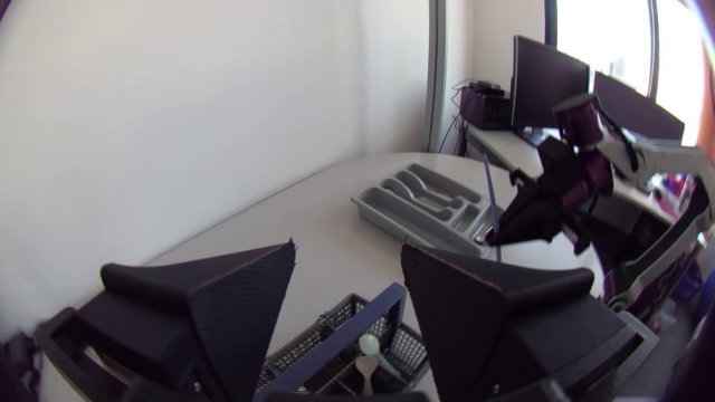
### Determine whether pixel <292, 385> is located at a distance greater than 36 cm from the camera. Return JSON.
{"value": false}

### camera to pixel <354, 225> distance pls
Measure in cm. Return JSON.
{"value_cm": 64.4}

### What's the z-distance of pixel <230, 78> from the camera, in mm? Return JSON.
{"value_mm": 557}

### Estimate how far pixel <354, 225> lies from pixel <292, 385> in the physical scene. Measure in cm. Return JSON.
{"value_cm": 50.2}

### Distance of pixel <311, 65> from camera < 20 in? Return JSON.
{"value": false}

